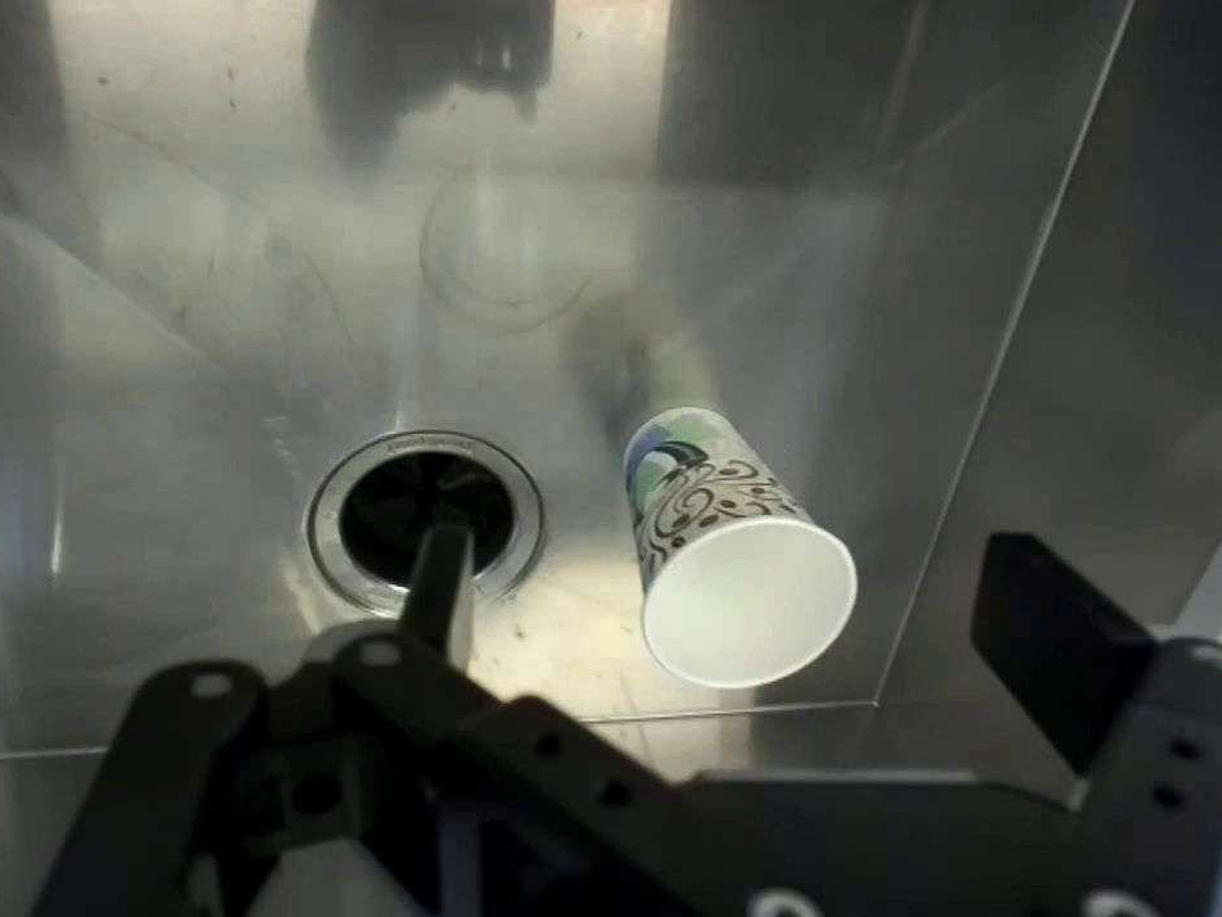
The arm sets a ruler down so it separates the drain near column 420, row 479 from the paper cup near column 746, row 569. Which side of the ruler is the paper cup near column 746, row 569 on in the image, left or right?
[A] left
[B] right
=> [B] right
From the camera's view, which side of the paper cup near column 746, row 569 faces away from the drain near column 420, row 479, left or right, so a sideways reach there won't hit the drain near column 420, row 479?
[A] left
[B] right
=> [B] right
